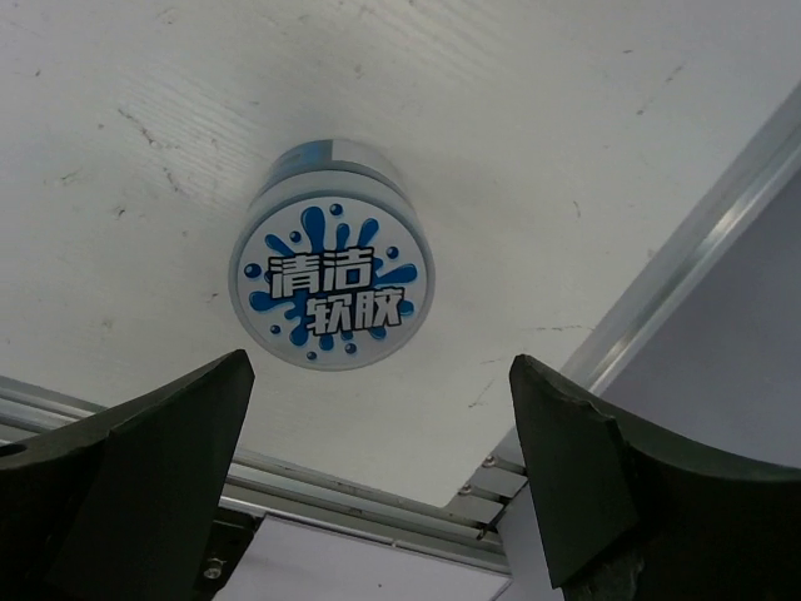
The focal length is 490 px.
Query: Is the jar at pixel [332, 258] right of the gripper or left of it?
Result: Left, as far as I can tell.
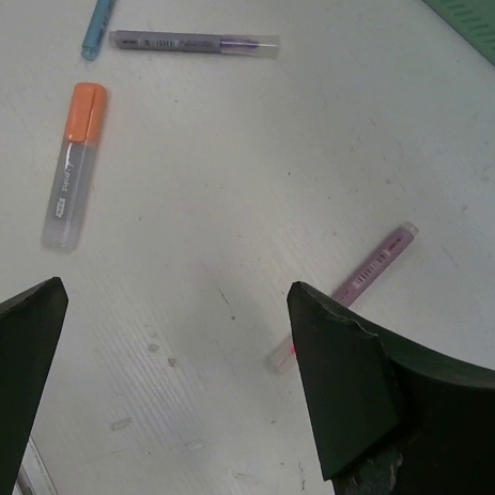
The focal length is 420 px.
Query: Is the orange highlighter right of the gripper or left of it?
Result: Left, as far as I can tell.
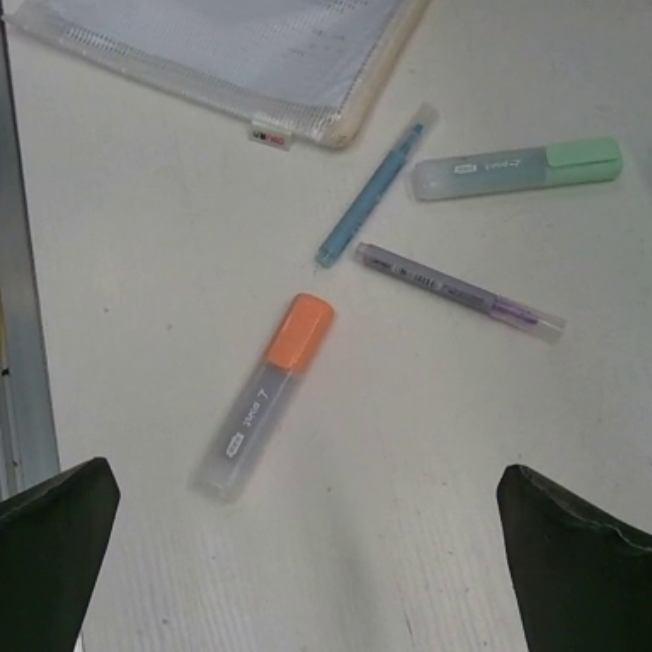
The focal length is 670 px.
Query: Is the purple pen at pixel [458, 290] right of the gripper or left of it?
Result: Right, as far as I can tell.
